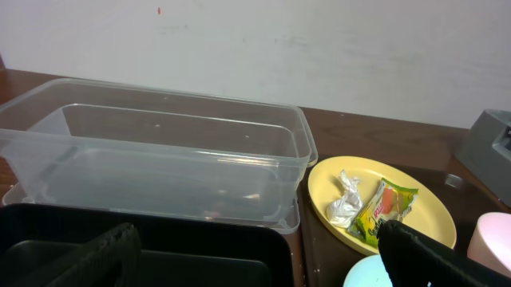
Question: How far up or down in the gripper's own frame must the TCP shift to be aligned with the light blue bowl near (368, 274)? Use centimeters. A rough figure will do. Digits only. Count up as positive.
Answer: -13

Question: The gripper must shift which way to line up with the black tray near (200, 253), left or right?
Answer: left

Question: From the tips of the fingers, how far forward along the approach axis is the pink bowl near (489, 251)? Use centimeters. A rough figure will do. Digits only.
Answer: 12

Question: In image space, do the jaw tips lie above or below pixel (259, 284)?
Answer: above

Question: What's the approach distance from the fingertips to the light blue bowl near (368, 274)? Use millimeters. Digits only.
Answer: 82

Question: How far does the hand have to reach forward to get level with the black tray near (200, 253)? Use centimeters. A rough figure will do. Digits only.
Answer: 11

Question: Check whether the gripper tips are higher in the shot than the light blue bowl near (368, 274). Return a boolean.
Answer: true

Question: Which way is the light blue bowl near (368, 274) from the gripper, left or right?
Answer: right

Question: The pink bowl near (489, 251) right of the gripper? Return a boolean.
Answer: true

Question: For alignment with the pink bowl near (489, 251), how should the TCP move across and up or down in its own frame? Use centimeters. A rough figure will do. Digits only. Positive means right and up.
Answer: (23, -14)

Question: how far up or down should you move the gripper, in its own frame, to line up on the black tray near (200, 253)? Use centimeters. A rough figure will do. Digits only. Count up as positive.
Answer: -14

